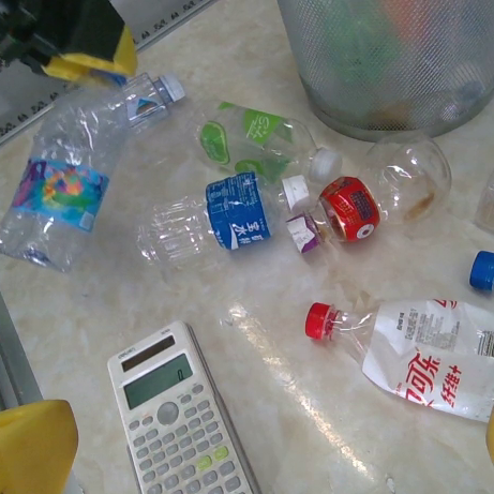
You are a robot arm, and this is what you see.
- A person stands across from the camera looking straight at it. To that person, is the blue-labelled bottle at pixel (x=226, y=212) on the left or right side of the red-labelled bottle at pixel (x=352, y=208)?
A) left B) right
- B) right
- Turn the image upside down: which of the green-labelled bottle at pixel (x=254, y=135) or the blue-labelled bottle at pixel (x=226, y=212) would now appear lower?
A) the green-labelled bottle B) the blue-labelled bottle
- A) the green-labelled bottle
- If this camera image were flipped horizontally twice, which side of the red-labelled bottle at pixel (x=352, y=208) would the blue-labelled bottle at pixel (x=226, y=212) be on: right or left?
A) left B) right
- A) left
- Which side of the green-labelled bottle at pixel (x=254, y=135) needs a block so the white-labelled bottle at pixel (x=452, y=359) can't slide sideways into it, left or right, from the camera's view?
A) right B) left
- A) right
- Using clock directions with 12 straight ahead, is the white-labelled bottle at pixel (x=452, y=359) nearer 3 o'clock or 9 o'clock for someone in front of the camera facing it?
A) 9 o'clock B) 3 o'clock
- A) 9 o'clock
